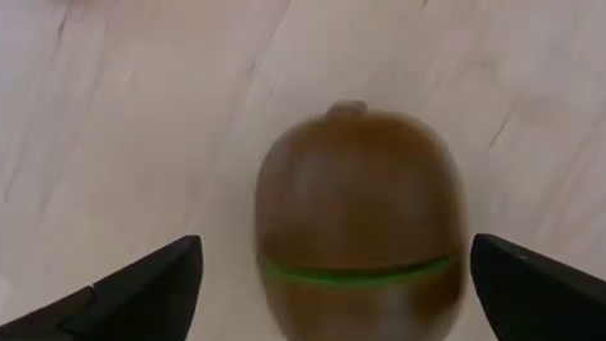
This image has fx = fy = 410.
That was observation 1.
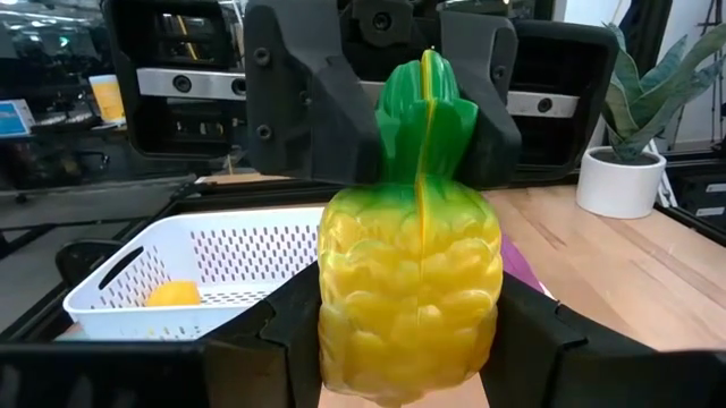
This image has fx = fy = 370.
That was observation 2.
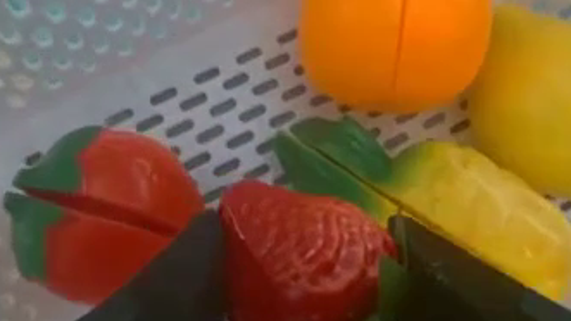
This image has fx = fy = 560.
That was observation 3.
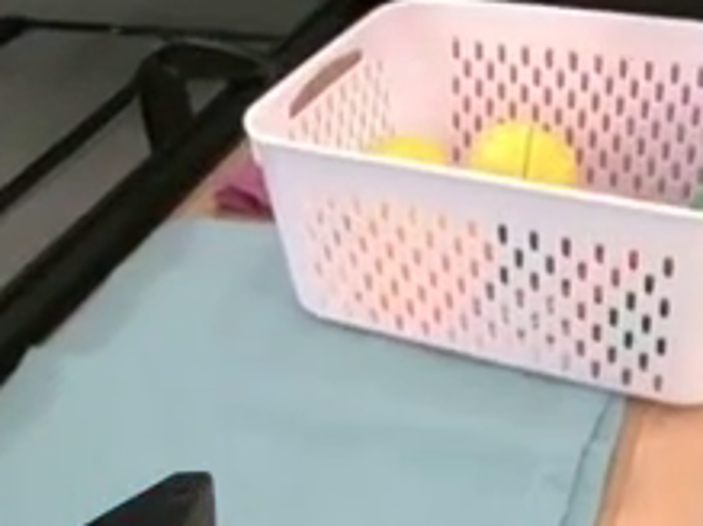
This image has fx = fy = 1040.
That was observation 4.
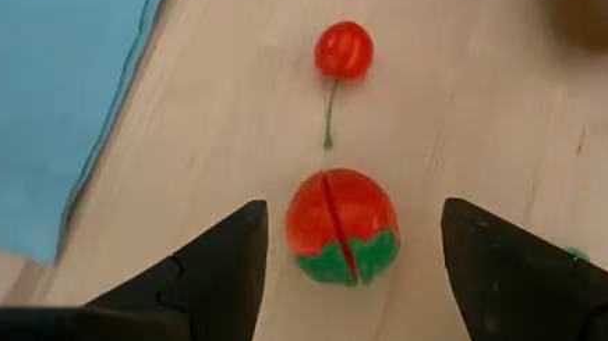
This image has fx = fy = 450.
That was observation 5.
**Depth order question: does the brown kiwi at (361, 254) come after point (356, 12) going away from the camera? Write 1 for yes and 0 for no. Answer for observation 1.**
0

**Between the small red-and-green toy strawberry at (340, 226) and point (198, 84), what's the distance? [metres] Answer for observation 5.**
Approximately 0.099 m

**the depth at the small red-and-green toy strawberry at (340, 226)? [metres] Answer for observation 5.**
Approximately 0.160 m

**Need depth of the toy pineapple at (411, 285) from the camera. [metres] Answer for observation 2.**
Approximately 0.072 m

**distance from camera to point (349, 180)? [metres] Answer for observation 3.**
Approximately 0.142 m

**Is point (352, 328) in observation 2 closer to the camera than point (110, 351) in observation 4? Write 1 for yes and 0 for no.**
1

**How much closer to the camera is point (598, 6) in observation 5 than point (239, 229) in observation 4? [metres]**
0.305 m

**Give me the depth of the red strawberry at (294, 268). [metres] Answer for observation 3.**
Approximately 0.088 m

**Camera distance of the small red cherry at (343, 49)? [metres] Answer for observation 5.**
Approximately 0.188 m

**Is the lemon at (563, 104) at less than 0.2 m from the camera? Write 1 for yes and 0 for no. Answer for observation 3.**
1

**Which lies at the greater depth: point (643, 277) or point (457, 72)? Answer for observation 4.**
Point (457, 72)

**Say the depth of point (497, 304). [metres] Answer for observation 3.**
Approximately 0.069 m

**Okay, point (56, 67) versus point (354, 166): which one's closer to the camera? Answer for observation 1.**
Point (354, 166)

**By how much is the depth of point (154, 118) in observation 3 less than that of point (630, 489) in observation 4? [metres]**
0.163 m

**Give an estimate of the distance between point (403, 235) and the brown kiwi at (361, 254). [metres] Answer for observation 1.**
Approximately 0.010 m

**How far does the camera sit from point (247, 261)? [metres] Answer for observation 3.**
Approximately 0.090 m

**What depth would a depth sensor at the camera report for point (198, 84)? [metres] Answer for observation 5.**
Approximately 0.208 m

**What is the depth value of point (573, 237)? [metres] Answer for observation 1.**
Approximately 0.123 m

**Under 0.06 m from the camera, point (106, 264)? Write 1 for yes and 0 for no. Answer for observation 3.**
0

